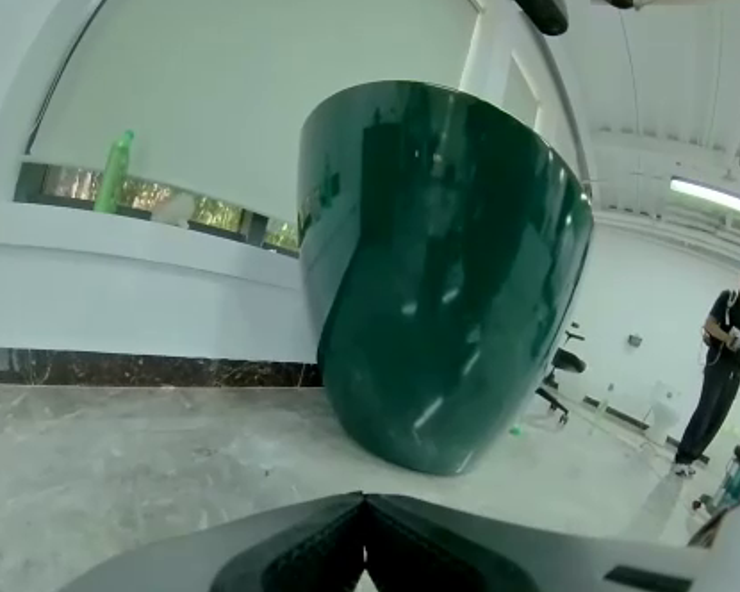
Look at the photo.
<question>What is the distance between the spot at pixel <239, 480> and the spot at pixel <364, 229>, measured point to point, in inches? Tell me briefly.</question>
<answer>Around 19.7 in, point to point.</answer>
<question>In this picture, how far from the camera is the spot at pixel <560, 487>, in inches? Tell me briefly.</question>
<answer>It's about 25.0 in away.</answer>
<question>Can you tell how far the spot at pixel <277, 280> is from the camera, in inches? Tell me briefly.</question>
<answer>The depth is 32.2 in.</answer>
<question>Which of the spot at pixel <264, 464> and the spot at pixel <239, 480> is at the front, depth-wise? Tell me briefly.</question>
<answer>The spot at pixel <239, 480> is in front.</answer>
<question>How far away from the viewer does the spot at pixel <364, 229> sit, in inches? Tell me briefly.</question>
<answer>Around 16.9 in.</answer>
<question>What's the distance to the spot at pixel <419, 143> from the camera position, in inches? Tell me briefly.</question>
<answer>Close to 13.6 in.</answer>
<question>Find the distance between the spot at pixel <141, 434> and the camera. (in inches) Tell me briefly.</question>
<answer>Roughly 16.2 in.</answer>
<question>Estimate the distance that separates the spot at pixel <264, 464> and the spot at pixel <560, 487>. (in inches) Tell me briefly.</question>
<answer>Around 36.2 in, point to point.</answer>
